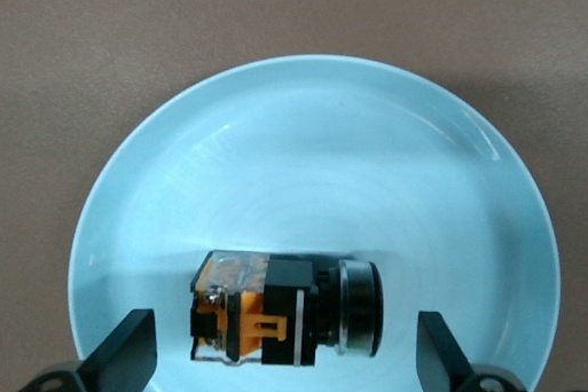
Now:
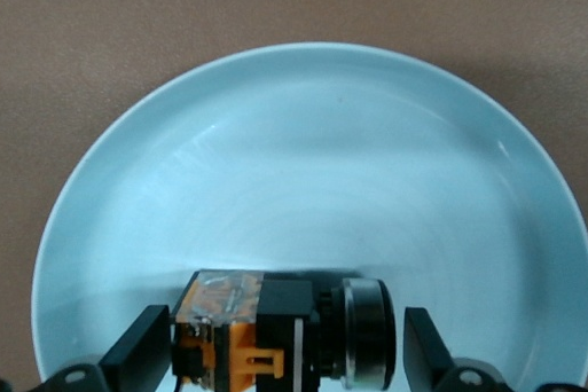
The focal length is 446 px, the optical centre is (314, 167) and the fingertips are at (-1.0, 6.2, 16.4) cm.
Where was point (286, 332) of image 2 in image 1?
[289, 302]
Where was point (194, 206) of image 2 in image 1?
[210, 194]
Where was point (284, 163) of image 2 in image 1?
[291, 158]
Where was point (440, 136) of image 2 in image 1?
[429, 140]
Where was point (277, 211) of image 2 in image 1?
[284, 200]
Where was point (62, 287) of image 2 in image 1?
[95, 261]
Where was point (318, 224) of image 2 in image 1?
[318, 212]
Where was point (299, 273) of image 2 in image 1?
[301, 255]
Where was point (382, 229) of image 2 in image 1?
[375, 219]
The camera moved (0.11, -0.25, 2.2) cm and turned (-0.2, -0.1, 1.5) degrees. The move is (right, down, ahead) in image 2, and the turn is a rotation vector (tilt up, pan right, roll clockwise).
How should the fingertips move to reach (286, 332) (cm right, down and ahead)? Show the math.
Match in image 1: (289, 302)
Lens distortion: small
Without the rotation = (289, 302) rotated by (0.2, 0.1, -1.5) degrees = (293, 301)
Disparity in y = 301 − 332 = -31 px
Pixels from centre = 301 − 167 = 134 px
Depth = (focal length × move down − pixels from centre × move ahead) / disparity = (446 × (-0.25) − 134 × 2.2) / (-31) = (-111.5 − 294.8) / (-31) = -406.3 / (-31) = 13.1 cm
Right of the camera = (x − centre x) × depth / focal length = (286 − 314) × 13.1 / 446 = -0.8 cm
Down from the camera = (y − centre y) × depth / focal length = (332 − 167) × 13.1 / 446 = 4.8 cm
From the fingertips = (right, down, depth) − fingertips = (-0.8, 4.8, 13.1) − (-1.0, 6.2, 16.4) = (0.2, -1.4, -3.3) cm
Between the fingers? maybe
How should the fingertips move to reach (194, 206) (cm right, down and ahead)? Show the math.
Match in image 1: (210, 194)
Lens distortion: small
Without the rotation = (210, 194) rotated by (0.2, 0.1, -1.5) degrees = (212, 195)
Disparity in x = 212 − 194 = 18 px
Pixels from centre = 212 − 314 = -102 px
Depth = (focal length × move right − pixels from centre × move ahead) / disparity = (446 × 0.11 − (-102) × 2.2) / 18 = (49.06 − (-224.4)) / 18 = 273.46 / 18 = 15.2 cm
Right of the camera = (x − centre x) × depth / focal length = (194 − 314) × 15.2 / 446 = -4.1 cm
Down from the camera = (y − centre y) × depth / focal length = (206 − 167) × 15.2 / 446 = 1.3 cm
From the fingertips = (right, down, depth) − fingertips = (-4.1, 1.3, 15.2) − (-1.0, 6.2, 16.4) = (-3.1, -4.9, -1.2) cm
Between the fingers? no
